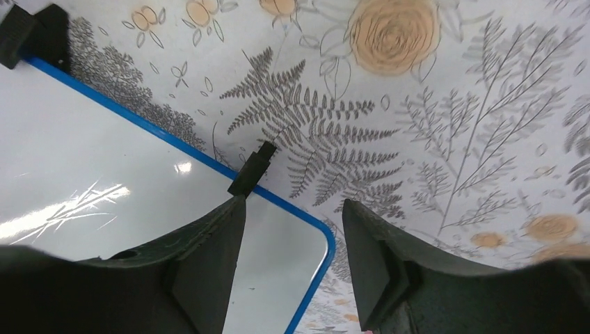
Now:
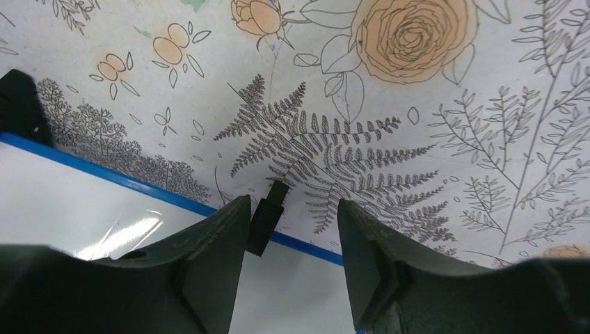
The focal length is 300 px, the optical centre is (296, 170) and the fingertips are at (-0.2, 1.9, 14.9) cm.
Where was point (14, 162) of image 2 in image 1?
[42, 88]
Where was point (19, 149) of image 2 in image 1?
[49, 76]
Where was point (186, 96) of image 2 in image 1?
[204, 55]
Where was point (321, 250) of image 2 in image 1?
[294, 208]
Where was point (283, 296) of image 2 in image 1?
[262, 251]
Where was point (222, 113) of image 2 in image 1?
[232, 75]
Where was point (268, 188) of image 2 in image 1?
[257, 149]
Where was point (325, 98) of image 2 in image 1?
[319, 76]
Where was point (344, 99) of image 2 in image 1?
[334, 80]
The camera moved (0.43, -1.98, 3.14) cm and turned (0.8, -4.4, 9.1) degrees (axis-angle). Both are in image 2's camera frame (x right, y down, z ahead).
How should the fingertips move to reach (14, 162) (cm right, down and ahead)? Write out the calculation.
Match in image 1: (42, 88)
Lens distortion: small
Without the rotation = (42, 88) rotated by (-0.8, 4.4, -9.1) degrees = (71, 134)
Disparity in x = 71 − 14 = 57 px
Pixels from centre = 71 − 296 = -225 px
Depth = (focal length × move right − pixels from centre × move ahead) / disparity = (300 × 0.43 − (-225) × 3.14) / 57 = (129 − (-706.5)) / 57 = 835.5 / 57 = 14.7 cm
Right of the camera ≈ -14.0 cm
Down from the camera ≈ -0.4 cm
Offset = (right, down, depth) − fingertips = (-14.0, -0.4, 14.7) − (-0.2, 1.9, 14.9) = (-13.8, -2.3, -0.2) cm
Would the fingertips close on that exact spot? no
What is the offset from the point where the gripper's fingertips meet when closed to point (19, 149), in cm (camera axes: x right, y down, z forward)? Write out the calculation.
Match in image 1: (49, 76)
Lens distortion: small
Without the rotation = (49, 76) rotated by (-0.8, 4.4, -9.1) degrees = (76, 122)
Disparity in x = 76 − 19 = 57 px
Pixels from centre = 76 − 296 = -220 px
Depth = (focal length × move right − pixels from centre × move ahead) / disparity = (300 × 0.43 − (-220) × 3.14) / 57 = (129 − (-690.8)) / 57 = 819.8 / 57 = 14.4 cm
Right of the camera ≈ -13.5 cm
Down from the camera ≈ -1.0 cm
Offset = (right, down, depth) − fingertips = (-13.5, -1.0, 14.4) − (-0.2, 1.9, 14.9) = (-13.3, -2.9, -0.5) cm
Would the fingertips close on that exact spot? no
